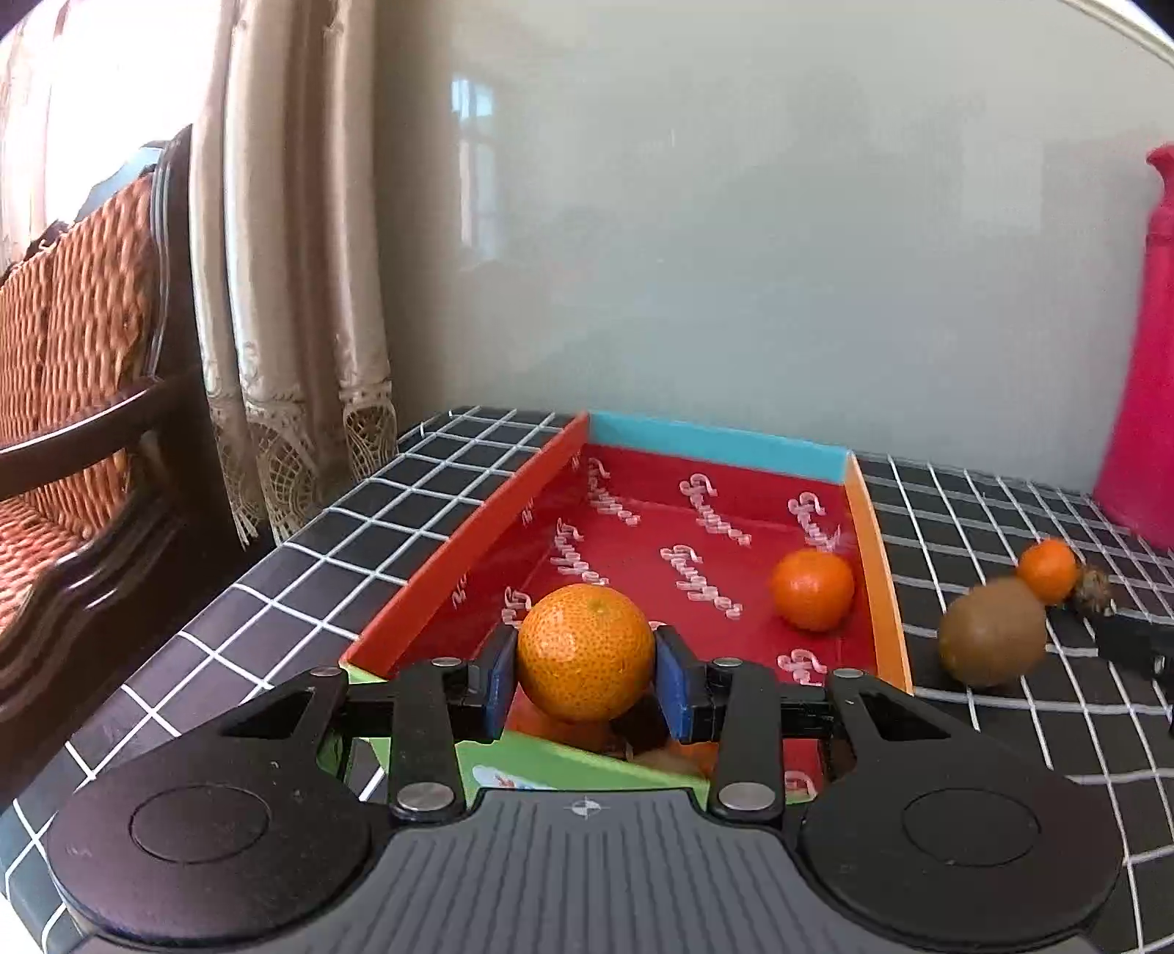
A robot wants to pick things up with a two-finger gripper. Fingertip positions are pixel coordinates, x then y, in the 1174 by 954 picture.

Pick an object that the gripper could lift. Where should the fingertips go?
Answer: [[922, 633], [1046, 661]]

